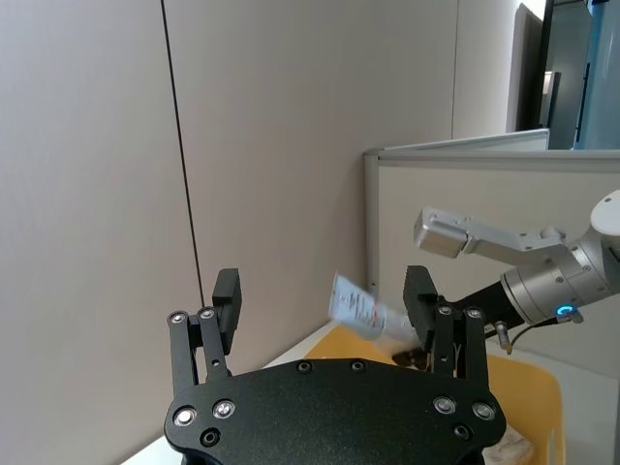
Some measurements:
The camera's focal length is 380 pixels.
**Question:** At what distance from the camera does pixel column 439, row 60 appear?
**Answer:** Around 974 millimeters

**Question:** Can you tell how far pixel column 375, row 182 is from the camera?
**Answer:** Around 788 millimeters

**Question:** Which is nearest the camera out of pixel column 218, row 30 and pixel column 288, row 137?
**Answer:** Pixel column 218, row 30

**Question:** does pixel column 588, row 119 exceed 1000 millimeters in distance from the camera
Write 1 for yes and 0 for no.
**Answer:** 1

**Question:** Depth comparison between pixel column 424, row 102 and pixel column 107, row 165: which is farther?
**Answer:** Pixel column 424, row 102

